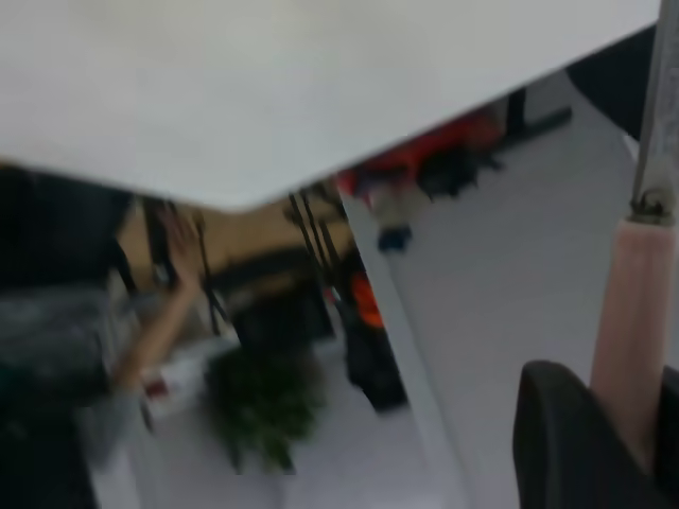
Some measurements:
Given the surface at column 586, row 105 and the pink spoon at column 633, row 319, the farther one from the lens is the surface at column 586, row 105.
The z-distance from the camera to the surface at column 105, row 401 is 148 cm.
Of the surface at column 354, row 261 and the surface at column 524, row 250, the one nearer the lens is the surface at column 524, row 250.
Of the surface at column 560, row 451 and the surface at column 230, row 224, nearest the camera position is the surface at column 560, row 451.
